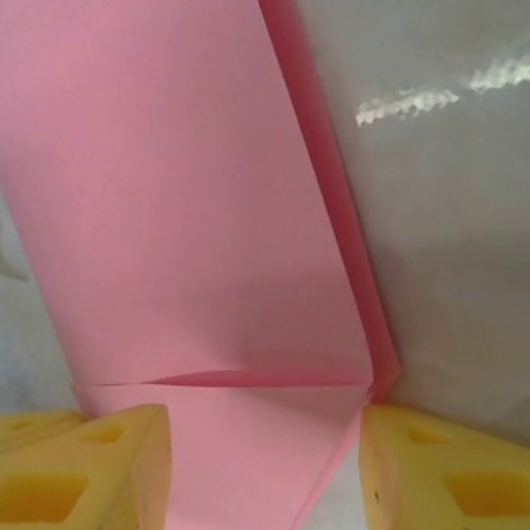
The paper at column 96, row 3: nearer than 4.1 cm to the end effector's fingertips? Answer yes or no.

no

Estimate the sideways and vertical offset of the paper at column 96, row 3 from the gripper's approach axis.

3.0 cm left and 5.9 cm up

